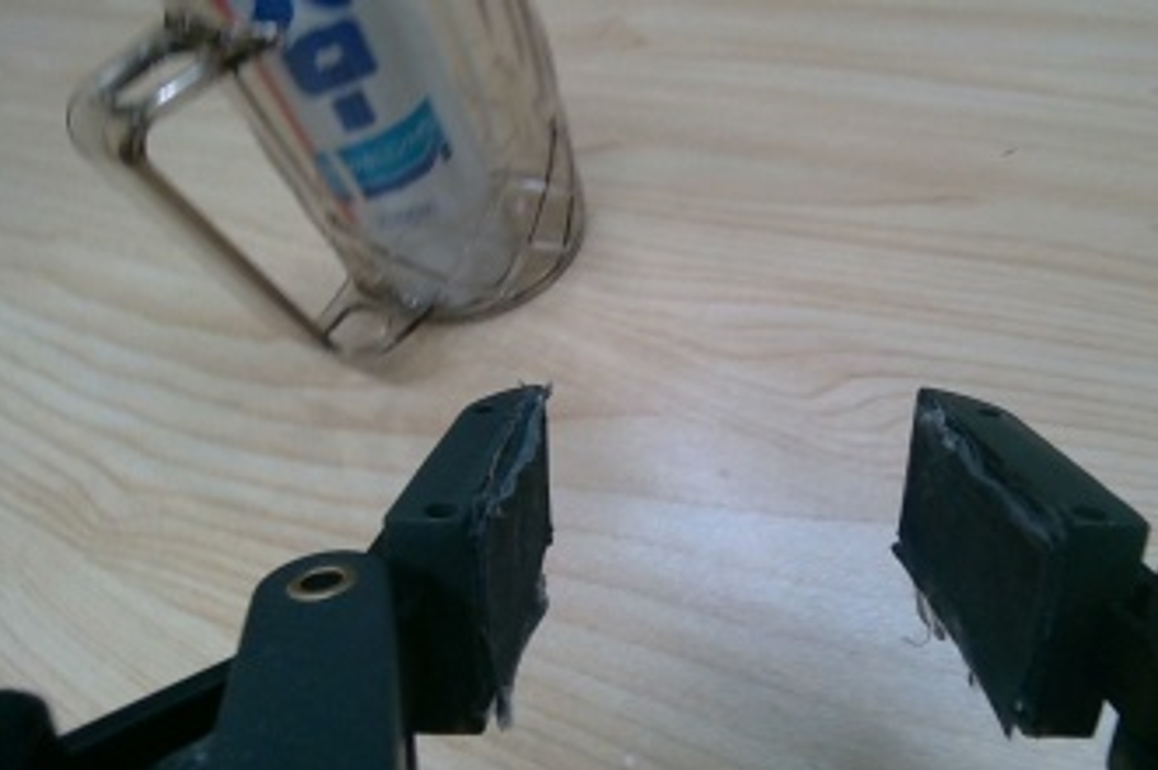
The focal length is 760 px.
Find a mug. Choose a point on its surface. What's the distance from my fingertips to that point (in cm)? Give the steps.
Where the fingertips would meet: pixel (726, 464), depth ~ 11.2 cm
Mug: pixel (397, 99), depth ~ 15.7 cm
Ahead = object depth - fingertip depth = 15.7 - 11.2 = 4.5 cm
Right of the fingertips ~ -6.5 cm
Down from the fingertips ~ -7.3 cm
Distance = sqrt(ahead**2 + right**2 + down**2) = sqrt(4.5**2 + (-6.5)**2 + (-7.3)**2) = 10.8 cm
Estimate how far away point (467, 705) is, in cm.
7.5
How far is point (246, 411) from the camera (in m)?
0.205
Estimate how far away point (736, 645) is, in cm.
14.7
